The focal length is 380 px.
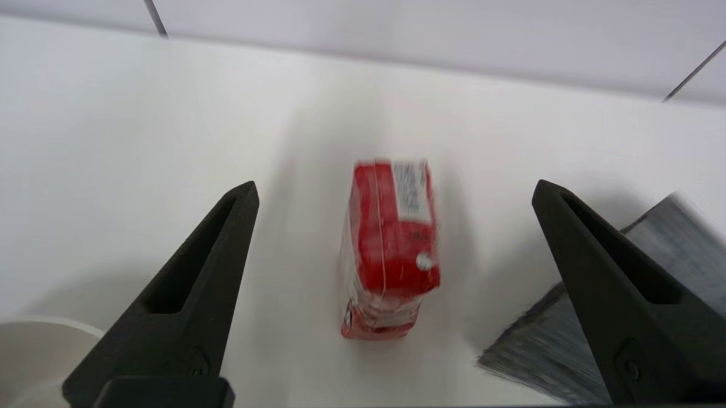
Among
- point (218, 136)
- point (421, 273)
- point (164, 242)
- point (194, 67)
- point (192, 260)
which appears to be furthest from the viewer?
point (194, 67)

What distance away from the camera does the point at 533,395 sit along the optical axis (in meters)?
0.190

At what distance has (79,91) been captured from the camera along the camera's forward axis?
10.79 inches

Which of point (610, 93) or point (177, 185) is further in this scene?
point (610, 93)

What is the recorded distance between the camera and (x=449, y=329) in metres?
0.205

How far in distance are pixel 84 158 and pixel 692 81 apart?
449mm

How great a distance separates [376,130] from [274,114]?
75 mm

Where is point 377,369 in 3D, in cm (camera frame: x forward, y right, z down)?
(19.2, 0.7, 8.5)

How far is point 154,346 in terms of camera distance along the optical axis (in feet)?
0.222

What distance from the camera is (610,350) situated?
8.2cm

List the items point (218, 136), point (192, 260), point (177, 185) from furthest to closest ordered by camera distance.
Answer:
point (218, 136)
point (177, 185)
point (192, 260)

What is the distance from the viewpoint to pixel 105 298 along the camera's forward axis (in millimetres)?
200

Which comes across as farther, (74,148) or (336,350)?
(74,148)

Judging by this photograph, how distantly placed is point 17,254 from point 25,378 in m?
0.079

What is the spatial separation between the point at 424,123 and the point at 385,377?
18.0cm

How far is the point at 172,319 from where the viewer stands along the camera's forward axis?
0.073 meters

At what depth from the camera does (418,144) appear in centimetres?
27.4

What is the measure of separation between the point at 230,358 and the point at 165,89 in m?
0.203

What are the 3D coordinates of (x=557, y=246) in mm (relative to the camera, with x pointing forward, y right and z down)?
(107, 56, 12)

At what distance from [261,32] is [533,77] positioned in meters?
0.220

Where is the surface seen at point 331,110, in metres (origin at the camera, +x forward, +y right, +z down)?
(0.283, -0.023, -0.070)

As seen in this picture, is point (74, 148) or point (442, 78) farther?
point (442, 78)

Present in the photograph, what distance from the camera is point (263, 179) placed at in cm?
24.7
